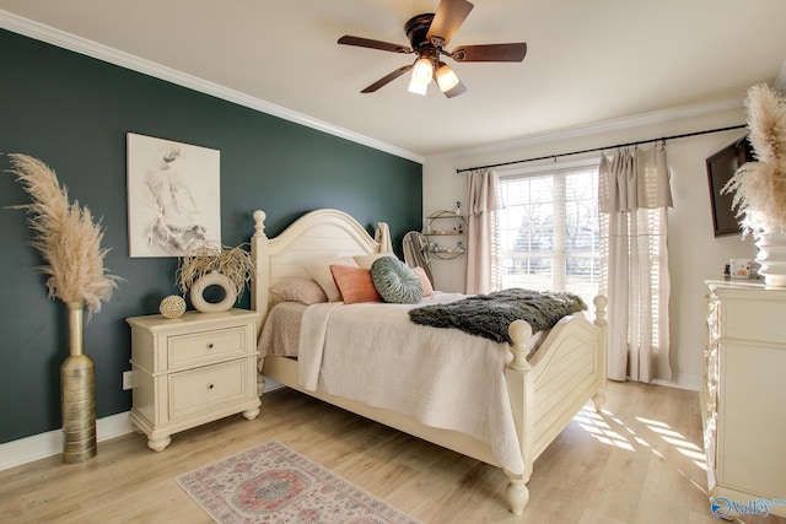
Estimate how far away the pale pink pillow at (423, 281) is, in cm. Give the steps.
Endpoints: (417, 266), (430, 296)
True size ≈ 29.7 cm
Size in the image = √((430 − 417)² + (296 − 266)²) = 33 px
Focal length ≈ 370 px
Distance from the camera = focal length × true size ÷ size in the image = 370 × 29.7 ÷ 33 = 333.0 cm
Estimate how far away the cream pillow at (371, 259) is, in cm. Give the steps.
Endpoints: (356, 263), (397, 258)
True size ≈ 37.4 cm
Size in the image = √((397 − 356)² + (263 − 258)²) = 41 px
Distance from the camera = focal length × true size ÷ size in the image = 370 × 37.4 ÷ 41 = 337.5 cm
